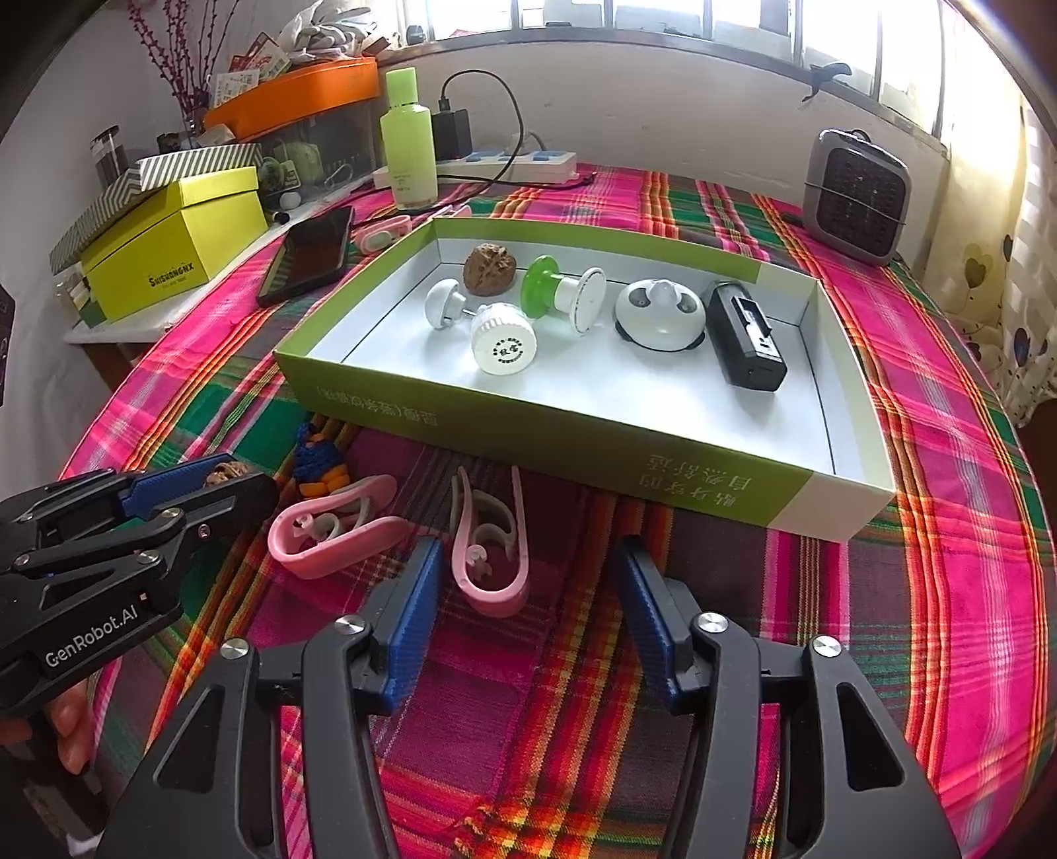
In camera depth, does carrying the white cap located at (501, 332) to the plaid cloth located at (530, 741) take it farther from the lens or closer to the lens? closer
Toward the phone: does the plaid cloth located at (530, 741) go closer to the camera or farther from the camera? farther
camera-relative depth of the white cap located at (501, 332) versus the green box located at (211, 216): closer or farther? closer
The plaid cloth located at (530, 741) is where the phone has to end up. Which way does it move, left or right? right
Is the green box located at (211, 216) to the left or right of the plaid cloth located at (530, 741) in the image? left
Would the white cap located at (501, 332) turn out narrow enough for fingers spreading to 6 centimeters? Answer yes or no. Yes.
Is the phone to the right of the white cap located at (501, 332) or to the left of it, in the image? left
